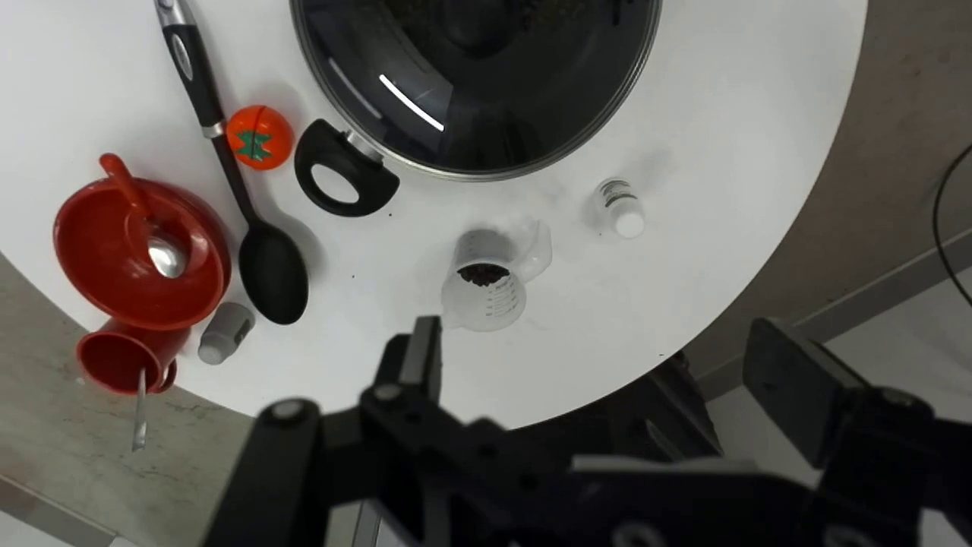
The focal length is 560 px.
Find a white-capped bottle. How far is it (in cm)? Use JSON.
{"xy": [619, 203], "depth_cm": 51.8}
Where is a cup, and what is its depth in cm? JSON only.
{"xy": [123, 348], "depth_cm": 61.0}
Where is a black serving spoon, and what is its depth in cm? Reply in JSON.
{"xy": [271, 260], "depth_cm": 59.0}
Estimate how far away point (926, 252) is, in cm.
148.5
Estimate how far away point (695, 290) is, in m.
0.614
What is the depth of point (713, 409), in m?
1.644
